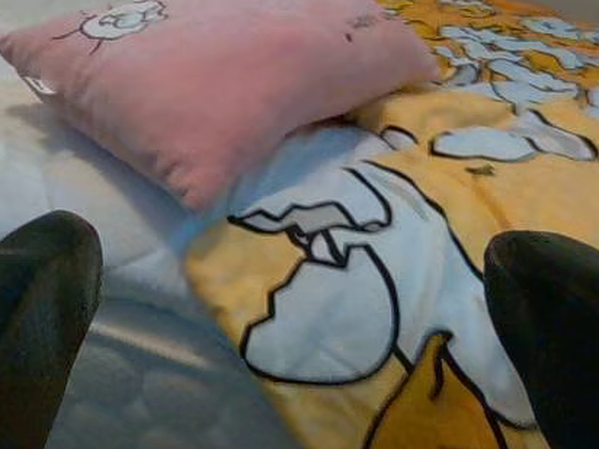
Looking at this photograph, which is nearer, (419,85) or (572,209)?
(572,209)

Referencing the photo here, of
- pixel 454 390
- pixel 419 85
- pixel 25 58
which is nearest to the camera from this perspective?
pixel 454 390

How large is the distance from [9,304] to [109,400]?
0.42 meters

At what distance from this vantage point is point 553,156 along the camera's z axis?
52.6cm

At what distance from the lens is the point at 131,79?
1.358ft

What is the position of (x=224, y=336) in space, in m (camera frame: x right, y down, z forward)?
(-0.052, 0.076, 0.400)

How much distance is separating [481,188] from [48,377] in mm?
434

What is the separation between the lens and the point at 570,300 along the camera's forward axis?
0.271ft

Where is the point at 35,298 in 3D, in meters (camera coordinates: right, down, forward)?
(-0.033, 0.009, 0.071)

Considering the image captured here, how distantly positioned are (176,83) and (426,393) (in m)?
0.27

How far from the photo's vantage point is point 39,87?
45.3 centimetres

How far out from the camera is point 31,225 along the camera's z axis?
0.09 metres

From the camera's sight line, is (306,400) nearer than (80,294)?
No

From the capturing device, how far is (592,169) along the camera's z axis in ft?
1.65

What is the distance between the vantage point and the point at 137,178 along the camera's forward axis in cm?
47.7

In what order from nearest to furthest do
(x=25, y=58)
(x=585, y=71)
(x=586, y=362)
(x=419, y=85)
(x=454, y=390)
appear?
1. (x=586, y=362)
2. (x=454, y=390)
3. (x=25, y=58)
4. (x=419, y=85)
5. (x=585, y=71)

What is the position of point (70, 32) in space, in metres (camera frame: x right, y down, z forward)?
(-0.191, -0.160, 0.465)

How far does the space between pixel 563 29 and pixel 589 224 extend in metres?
0.95

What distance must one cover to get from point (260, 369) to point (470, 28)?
0.90 m

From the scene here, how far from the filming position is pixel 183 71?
419mm

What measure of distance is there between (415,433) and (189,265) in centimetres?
18.5

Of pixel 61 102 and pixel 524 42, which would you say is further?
pixel 524 42

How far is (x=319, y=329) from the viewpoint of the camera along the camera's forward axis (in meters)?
0.39
